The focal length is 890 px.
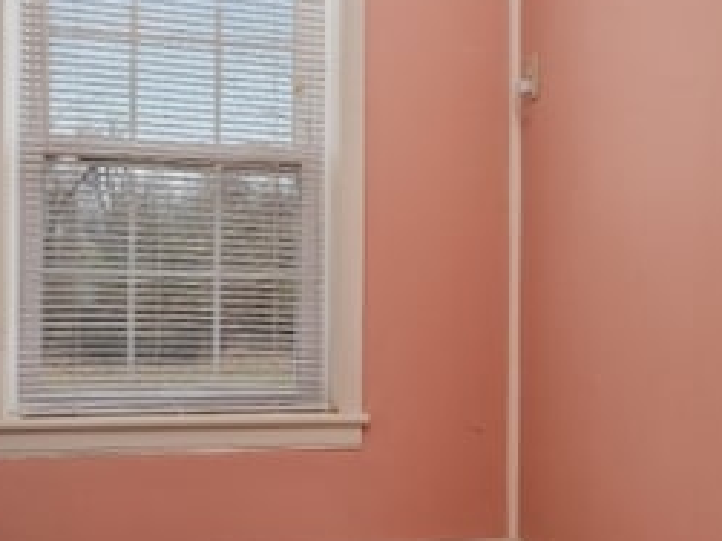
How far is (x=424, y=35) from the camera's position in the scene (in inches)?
107

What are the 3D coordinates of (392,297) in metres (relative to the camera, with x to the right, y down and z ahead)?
(0.10, 0.08, 2.70)

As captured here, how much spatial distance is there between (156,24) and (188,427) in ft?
3.78

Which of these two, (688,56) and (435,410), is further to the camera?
(435,410)

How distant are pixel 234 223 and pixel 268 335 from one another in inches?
13.7

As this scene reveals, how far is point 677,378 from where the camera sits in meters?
1.99

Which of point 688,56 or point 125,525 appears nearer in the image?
point 688,56

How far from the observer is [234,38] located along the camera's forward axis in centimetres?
260

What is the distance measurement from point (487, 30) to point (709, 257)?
1.20 meters

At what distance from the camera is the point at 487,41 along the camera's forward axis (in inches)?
109

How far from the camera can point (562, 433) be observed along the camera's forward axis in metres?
2.50

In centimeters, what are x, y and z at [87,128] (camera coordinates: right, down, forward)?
(-76, -40, 252)

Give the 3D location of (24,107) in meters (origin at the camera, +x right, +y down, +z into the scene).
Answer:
(-0.92, -0.45, 2.49)

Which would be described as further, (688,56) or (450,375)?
(450,375)

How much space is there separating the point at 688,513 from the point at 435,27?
5.20 ft

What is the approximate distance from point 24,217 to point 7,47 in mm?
463

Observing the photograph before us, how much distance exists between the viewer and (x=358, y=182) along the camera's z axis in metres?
2.65

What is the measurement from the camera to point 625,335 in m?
2.19

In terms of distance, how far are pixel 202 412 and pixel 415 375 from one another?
64cm

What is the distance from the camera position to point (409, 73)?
8.84 feet

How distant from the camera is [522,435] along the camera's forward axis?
2749mm
